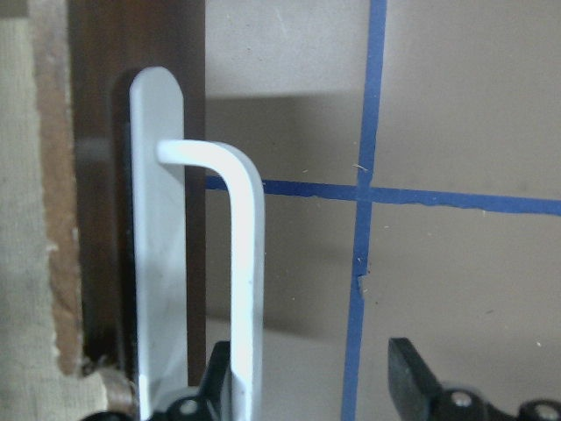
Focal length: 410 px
(1) Any idea how far point x=172, y=362 is from point x=81, y=226, in millimeters? Digits only.
Solution: 66
(2) How much is the distance from point x=24, y=378 to point x=303, y=29, in millimeters? Digits only.
Solution: 248
(3) In terms of distance to the camera, which is greater: point x=303, y=29 or point x=24, y=378?
Solution: point x=303, y=29
(4) which is nearer, point x=287, y=79 or point x=176, y=108
Solution: point x=176, y=108
(5) Pick the nearer of point x=81, y=226 and point x=172, y=362.
Solution: point x=81, y=226
(6) Please tell me the depth of point x=75, y=217 as seen from the camera. Report lengths in millimeters. Digits only.
Solution: 109
